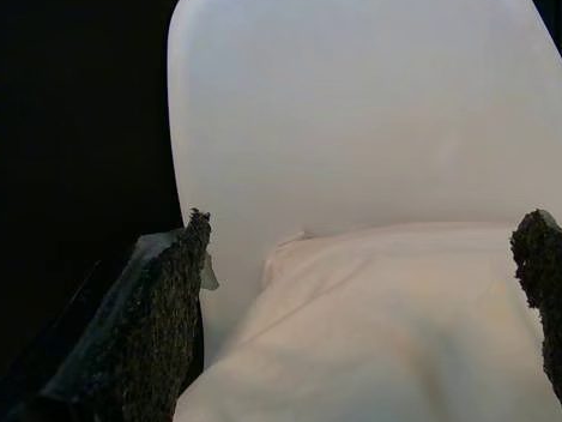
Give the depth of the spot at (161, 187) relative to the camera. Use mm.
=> 471 mm
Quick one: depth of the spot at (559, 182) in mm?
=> 374 mm
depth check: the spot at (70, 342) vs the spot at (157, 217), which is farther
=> the spot at (157, 217)
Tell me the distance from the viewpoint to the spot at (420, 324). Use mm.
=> 295 mm
